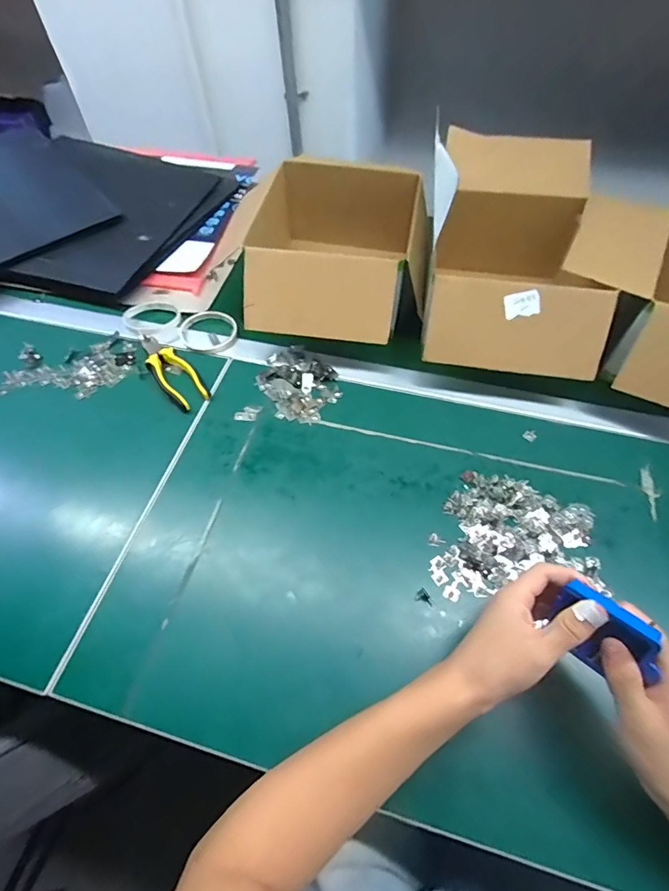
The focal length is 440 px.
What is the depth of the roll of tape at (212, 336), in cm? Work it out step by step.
Opposite edges: (179, 332), (237, 332)
True size parallel to the image plane ≈ 8.9 cm
Size in pixels = 237 - 179 = 58 px
Distance = focal length * true size / size in pixels = 440 * 8.9 / 58 = 67.5 cm
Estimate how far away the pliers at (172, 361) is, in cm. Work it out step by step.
Opposite edges: (142, 338), (191, 409)
True size parallel to the image plane ≈ 12.2 cm
Size in pixels = sqrt((191 - 142)^2 + (409 - 338)^2) = 86 px
Distance = focal length * true size / size in pixels = 440 * 12.2 / 86 = 62.4 cm
